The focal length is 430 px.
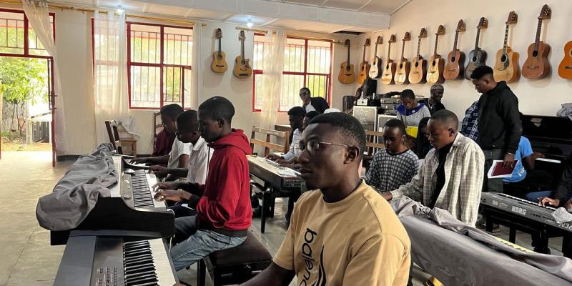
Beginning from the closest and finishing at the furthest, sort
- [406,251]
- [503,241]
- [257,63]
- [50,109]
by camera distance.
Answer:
[406,251] → [503,241] → [50,109] → [257,63]

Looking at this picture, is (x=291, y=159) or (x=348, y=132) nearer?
(x=348, y=132)

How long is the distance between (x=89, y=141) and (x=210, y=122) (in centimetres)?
762

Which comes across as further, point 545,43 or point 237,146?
point 545,43

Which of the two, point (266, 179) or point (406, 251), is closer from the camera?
point (406, 251)

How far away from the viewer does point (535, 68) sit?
6.24 meters

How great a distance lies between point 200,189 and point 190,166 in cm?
47

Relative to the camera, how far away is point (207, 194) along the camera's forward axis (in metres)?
2.60

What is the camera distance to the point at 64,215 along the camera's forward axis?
1.80 meters

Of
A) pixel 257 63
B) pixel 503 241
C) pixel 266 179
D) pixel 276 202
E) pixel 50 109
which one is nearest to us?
pixel 503 241

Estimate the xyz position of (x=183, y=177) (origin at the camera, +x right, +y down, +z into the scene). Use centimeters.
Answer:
(-93, 31, 385)

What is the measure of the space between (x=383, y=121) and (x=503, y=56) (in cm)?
264

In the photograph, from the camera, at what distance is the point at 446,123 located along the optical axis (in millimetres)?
2973

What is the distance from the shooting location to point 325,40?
10.9 m

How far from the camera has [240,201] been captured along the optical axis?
259 centimetres

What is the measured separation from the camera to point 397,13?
970 cm

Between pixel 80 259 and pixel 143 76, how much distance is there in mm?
8465

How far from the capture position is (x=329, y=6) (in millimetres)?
9367

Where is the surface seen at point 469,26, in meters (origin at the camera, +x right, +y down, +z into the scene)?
(3.32, -2.11, 7.69)

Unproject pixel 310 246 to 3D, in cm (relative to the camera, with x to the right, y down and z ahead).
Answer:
(8, 34, 141)

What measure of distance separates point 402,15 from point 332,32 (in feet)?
6.26

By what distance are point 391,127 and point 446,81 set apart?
5163 millimetres

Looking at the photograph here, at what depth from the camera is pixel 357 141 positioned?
4.58 feet
